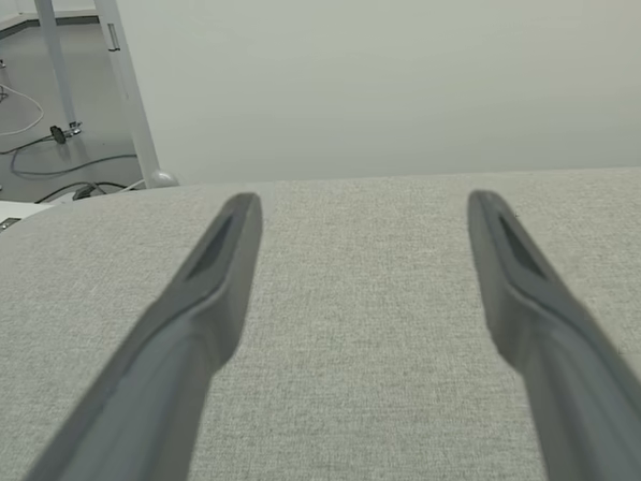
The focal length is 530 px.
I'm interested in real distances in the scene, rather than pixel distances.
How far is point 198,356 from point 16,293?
0.347m

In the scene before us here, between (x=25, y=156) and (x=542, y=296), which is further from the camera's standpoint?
(x=25, y=156)

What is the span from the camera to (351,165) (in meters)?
0.694

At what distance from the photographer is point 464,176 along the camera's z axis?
1.478ft

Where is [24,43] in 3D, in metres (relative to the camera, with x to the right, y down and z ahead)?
(-1.514, -1.005, 2.597)

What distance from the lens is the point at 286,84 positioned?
2.090 feet

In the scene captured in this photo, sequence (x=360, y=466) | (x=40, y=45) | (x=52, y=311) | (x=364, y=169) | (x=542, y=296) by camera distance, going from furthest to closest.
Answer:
(x=40, y=45) → (x=364, y=169) → (x=52, y=311) → (x=360, y=466) → (x=542, y=296)

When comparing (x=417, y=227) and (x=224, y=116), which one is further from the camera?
(x=224, y=116)

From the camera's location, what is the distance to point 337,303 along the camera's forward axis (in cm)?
31.3

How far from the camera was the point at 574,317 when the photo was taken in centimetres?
7.4

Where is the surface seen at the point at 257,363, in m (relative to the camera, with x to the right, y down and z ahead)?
(-0.033, 0.063, 0.285)

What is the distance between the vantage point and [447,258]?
0.336 meters

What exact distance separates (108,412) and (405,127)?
0.624 meters

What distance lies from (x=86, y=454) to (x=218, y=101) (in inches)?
25.55

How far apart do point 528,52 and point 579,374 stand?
59.4 centimetres

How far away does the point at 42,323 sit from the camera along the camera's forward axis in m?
0.334

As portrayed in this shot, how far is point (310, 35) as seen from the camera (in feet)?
1.956

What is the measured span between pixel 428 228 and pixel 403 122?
314 mm

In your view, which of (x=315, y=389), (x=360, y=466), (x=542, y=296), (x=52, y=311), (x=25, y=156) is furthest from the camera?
(x=25, y=156)

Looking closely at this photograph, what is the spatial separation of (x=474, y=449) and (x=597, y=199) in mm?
239

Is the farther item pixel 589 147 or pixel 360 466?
pixel 589 147

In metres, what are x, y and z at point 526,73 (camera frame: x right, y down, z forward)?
(0.243, -0.197, 0.588)

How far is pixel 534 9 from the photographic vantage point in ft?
1.778
